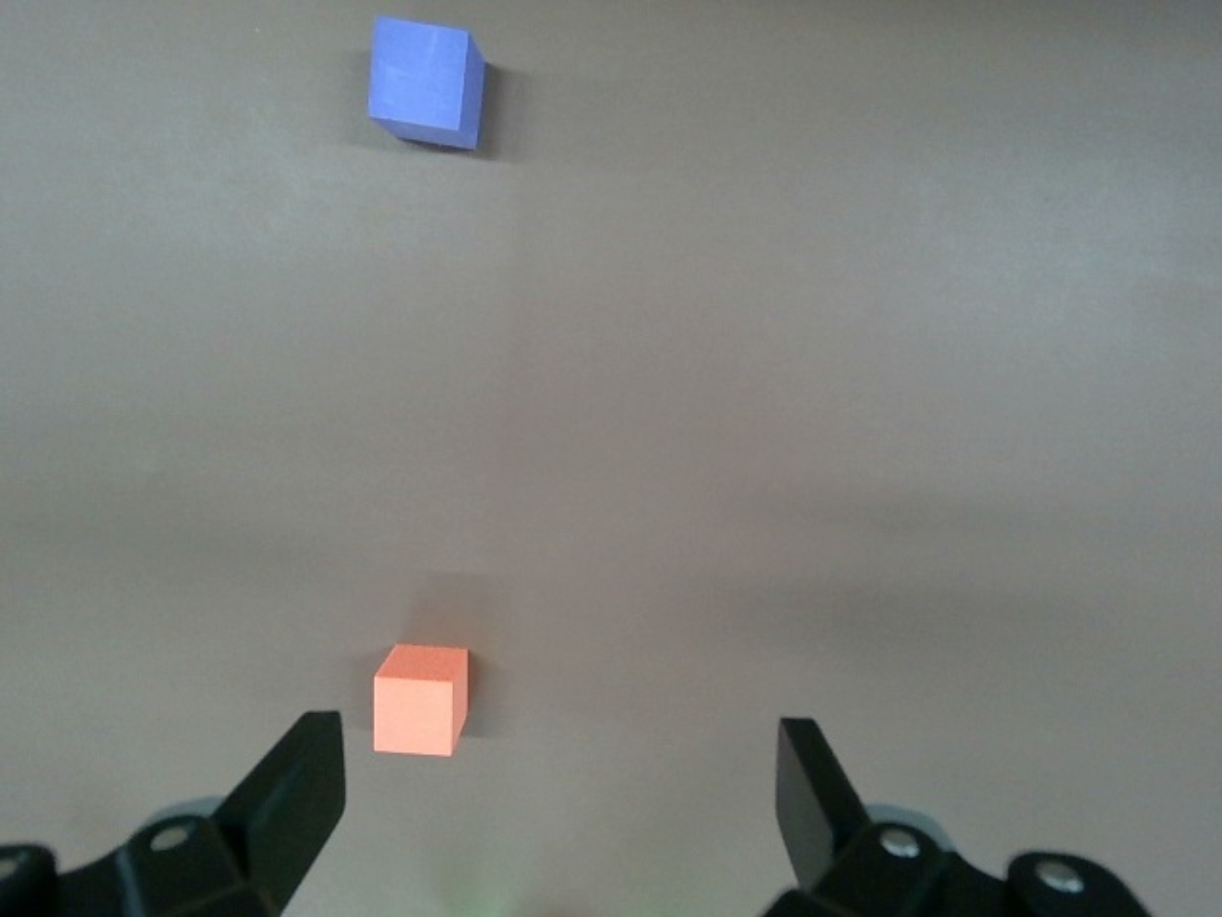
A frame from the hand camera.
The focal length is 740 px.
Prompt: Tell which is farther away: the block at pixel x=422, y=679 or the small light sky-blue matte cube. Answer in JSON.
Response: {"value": "block"}

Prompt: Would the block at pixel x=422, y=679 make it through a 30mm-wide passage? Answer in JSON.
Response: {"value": false}

